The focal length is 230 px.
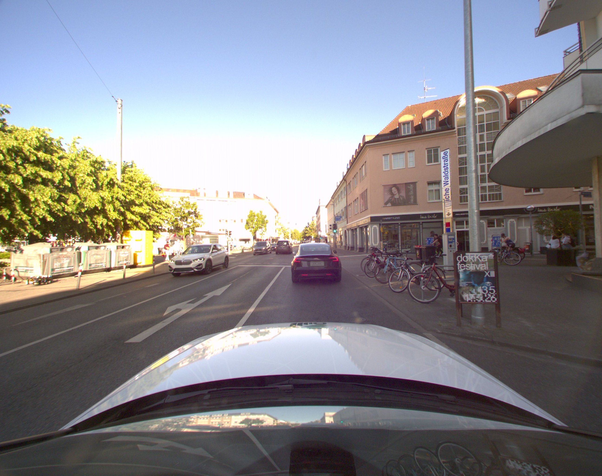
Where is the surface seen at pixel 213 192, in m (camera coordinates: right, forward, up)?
(-30.99, 76.40, 14.84)

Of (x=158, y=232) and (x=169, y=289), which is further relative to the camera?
(x=158, y=232)

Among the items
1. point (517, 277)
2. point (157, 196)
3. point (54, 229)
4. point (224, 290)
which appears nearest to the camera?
point (224, 290)

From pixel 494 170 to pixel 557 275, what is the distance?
4.39m

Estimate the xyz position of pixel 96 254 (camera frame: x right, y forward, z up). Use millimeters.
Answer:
(-10820, 11696, -899)

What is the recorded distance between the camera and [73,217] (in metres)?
11.7

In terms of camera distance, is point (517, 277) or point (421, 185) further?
point (421, 185)

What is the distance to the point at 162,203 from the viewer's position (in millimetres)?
17564

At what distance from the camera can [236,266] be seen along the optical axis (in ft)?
48.2

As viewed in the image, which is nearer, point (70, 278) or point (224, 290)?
point (224, 290)

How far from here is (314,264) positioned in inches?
299

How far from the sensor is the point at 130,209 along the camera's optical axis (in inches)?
589

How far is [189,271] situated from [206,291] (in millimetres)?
5015

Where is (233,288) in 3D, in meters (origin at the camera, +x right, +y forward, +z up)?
(-2.39, 7.52, -1.69)

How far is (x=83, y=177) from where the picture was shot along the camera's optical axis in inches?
457

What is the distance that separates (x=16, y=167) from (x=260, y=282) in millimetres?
11155

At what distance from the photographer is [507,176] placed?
8.30 m

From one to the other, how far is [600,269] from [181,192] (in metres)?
81.0

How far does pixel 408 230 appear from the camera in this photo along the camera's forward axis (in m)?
26.5

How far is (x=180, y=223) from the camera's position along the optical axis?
28795 millimetres

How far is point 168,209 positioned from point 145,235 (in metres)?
3.66

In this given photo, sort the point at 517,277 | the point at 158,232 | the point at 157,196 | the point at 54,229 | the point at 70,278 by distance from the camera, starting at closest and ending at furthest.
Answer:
1. the point at 517,277
2. the point at 70,278
3. the point at 54,229
4. the point at 157,196
5. the point at 158,232

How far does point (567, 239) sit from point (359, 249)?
17.4 metres
